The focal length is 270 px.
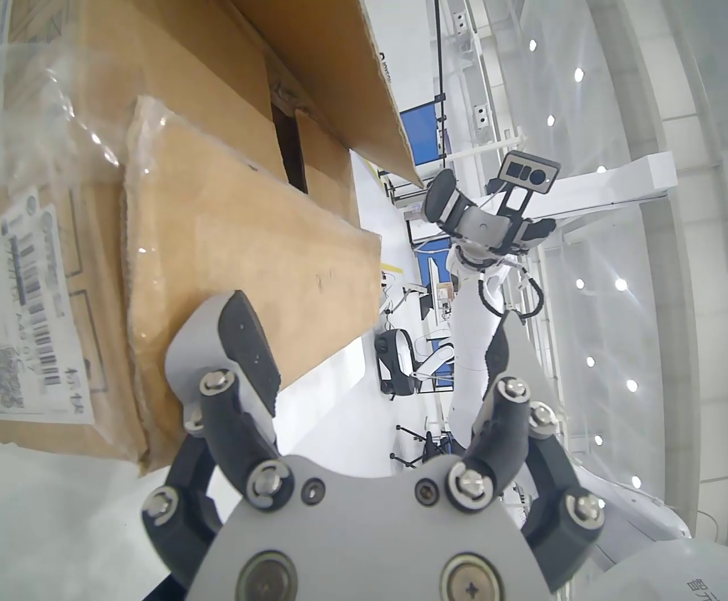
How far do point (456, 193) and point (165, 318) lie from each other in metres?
0.316

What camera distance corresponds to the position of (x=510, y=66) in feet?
18.566

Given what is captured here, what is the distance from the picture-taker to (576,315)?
6.449 m

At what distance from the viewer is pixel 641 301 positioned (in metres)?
5.227

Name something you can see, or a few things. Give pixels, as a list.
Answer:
- printed label (34, 320)

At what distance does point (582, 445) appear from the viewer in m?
6.299

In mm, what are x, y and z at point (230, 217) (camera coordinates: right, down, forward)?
(-58, -35, 112)

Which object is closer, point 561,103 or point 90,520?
point 90,520

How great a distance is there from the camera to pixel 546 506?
0.064 meters

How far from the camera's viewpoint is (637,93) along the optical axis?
4.230m

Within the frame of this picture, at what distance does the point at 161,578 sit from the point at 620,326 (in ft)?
25.394

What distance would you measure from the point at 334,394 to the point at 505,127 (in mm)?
7513

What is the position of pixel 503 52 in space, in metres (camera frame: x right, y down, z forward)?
(2.926, -5.472, 5.599)

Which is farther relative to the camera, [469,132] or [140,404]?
[469,132]

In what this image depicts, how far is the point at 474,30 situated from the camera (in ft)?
17.592

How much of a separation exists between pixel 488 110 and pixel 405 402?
6406 mm

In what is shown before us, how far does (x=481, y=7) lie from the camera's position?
17.621ft

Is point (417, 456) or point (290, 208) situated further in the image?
point (417, 456)
